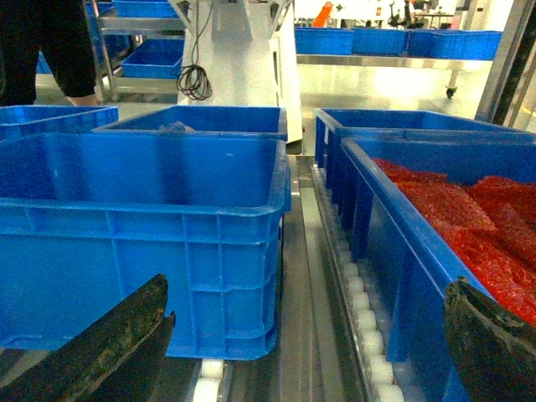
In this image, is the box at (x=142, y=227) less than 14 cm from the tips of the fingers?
Nope
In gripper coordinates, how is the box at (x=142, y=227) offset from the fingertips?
Left by 12.1 cm, down by 8.4 cm, forward by 15.5 cm
